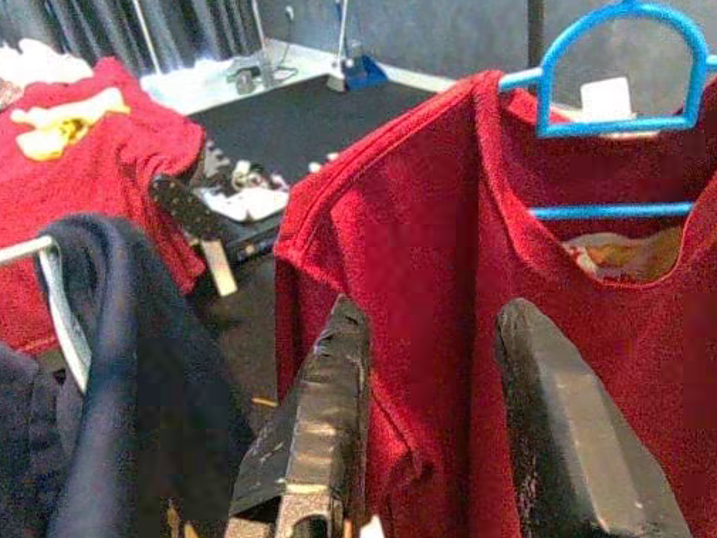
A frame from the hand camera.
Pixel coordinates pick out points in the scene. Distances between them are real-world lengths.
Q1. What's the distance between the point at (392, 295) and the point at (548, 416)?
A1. around 26.6 centimetres

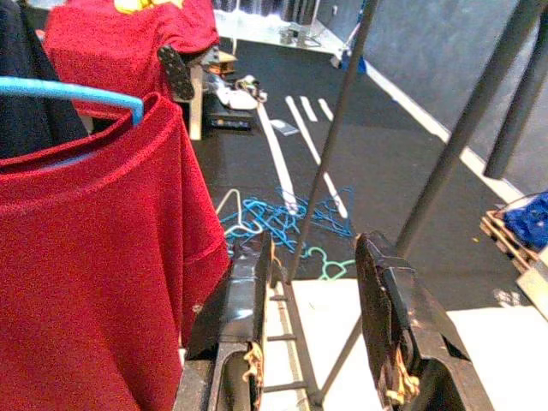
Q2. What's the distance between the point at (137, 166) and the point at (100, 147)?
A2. around 2.4 centimetres

